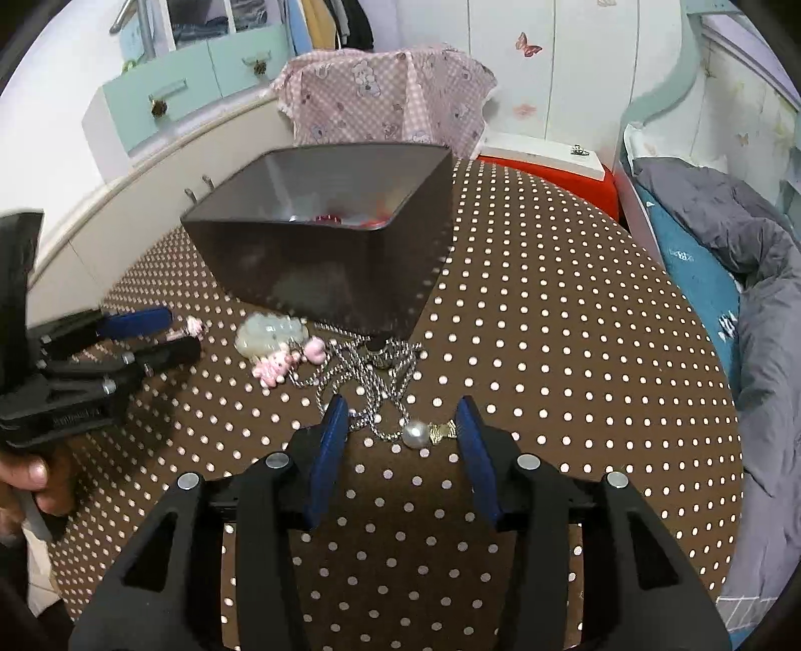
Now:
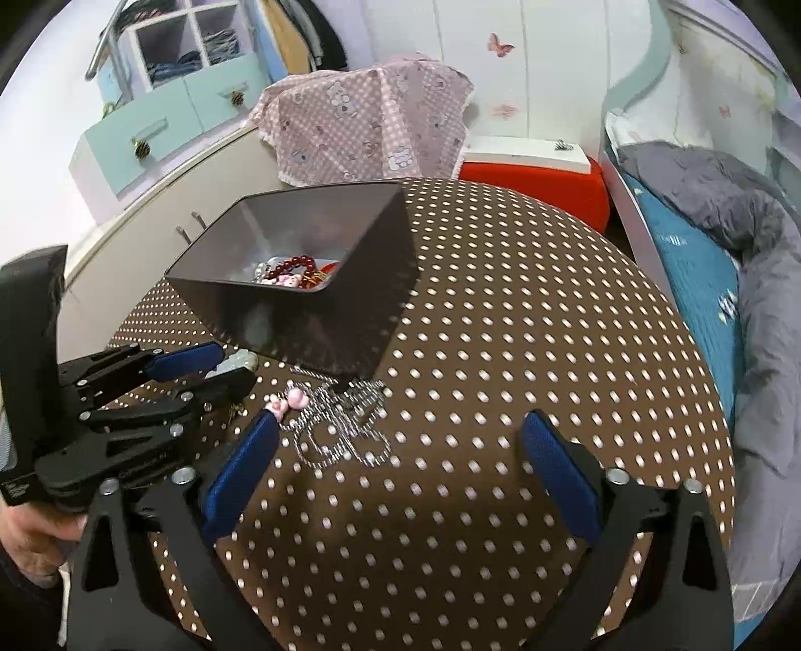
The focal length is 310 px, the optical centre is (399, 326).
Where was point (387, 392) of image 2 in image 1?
[423, 355]
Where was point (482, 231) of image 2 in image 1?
[517, 213]
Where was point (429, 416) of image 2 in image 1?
[469, 383]
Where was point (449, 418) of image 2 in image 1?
[490, 386]
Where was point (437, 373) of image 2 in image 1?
[476, 341]
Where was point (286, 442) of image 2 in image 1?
[306, 401]
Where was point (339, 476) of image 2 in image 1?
[368, 442]
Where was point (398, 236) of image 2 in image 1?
[442, 199]
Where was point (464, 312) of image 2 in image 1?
[502, 284]
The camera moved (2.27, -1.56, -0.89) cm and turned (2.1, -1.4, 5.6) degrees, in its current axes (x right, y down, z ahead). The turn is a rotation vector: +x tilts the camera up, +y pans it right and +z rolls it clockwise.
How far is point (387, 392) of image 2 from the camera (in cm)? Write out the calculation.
In image 1: (423, 355)
Lens distortion: small
Without the rotation = (423, 355) rotated by (-2.1, 1.4, -5.6) degrees = (434, 364)
Shift in x = 434 - 387 = 47 px
Pixels from centre = 434 - 399 = 35 px
Depth = (focal length * move right - pixels from centre * move ahead) / shift = (310 * 2.27 - 35 * (-0.89)) / 47 = (703.7 - (-31.15)) / 47 = 734.85 / 47 = 15.6 cm
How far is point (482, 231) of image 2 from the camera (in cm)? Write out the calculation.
In image 1: (517, 213)
Lens distortion: too large to triangulate
Estimated depth: about 22.3 cm
